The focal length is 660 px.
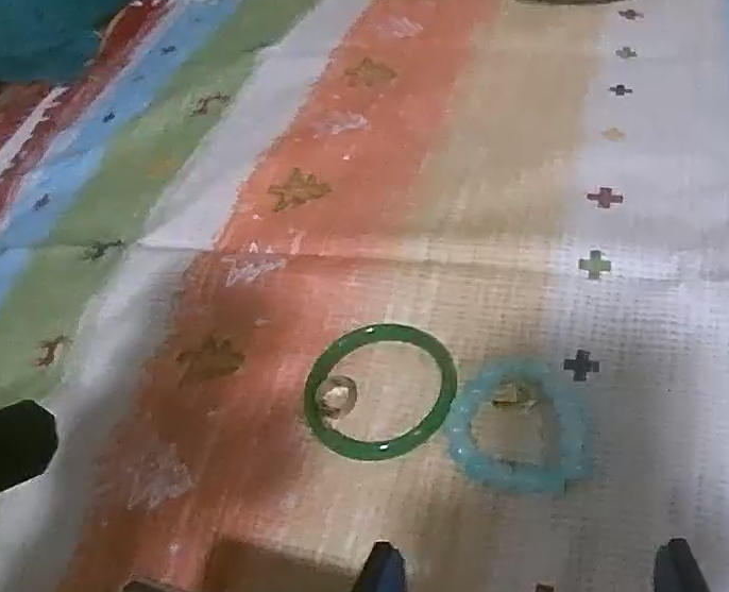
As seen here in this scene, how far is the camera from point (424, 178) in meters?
0.393

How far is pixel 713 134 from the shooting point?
0.362 m

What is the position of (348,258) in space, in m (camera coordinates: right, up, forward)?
(-0.010, 0.021, 0.365)

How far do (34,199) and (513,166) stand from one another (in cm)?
41.6

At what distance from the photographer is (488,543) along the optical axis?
0.803 feet

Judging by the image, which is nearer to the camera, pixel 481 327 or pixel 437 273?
pixel 481 327

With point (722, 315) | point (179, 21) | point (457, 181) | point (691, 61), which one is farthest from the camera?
point (179, 21)

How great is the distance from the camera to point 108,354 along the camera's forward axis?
37.1 cm

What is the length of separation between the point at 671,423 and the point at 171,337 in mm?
267

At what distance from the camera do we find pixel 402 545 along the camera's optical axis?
0.254 metres

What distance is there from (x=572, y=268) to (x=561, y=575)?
0.513 feet

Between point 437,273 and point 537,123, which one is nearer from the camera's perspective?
point 437,273

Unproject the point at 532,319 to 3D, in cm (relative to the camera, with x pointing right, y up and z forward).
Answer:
(8.1, -1.1, 30.7)

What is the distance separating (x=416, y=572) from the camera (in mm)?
245

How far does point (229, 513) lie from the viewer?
28.4 cm

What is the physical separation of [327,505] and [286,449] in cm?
3.6

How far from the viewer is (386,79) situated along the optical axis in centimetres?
47.8

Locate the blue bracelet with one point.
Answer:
(524, 443)

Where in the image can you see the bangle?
(380, 395)
